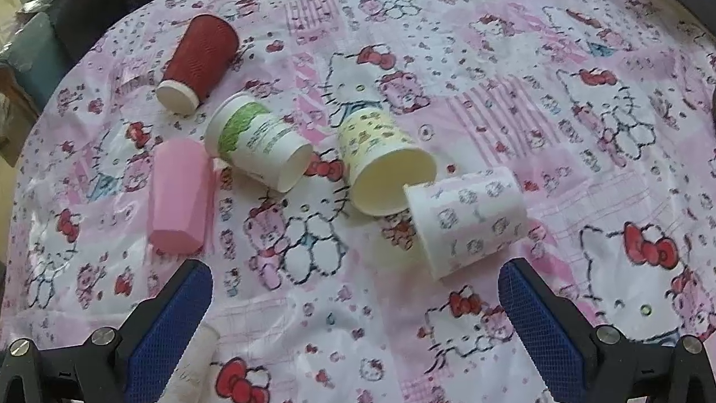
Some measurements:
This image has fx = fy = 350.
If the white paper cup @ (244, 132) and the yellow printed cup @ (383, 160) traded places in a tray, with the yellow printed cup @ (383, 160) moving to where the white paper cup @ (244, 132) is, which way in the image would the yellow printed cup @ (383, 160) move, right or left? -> left
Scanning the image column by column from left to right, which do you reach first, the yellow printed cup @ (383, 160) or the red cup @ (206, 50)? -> the red cup
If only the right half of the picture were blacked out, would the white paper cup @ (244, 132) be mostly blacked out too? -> no
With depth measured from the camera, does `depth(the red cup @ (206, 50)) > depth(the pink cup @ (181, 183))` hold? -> yes
